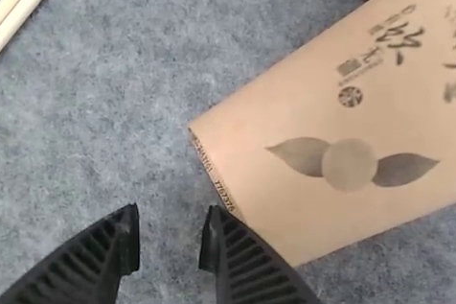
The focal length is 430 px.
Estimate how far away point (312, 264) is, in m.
0.159
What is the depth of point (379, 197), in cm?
11.0
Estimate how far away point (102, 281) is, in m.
0.099
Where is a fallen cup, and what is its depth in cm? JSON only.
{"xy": [335, 171], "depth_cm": 10.9}
